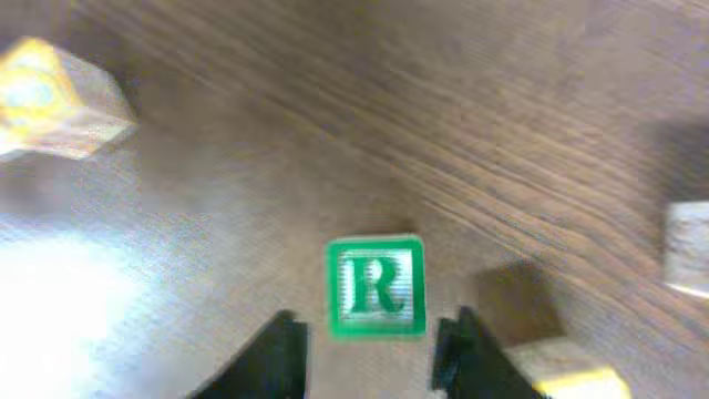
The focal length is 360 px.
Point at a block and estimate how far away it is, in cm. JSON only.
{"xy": [374, 264], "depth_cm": 11.2}
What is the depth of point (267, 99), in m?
0.151
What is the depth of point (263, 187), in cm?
15.0
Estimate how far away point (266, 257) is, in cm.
14.8
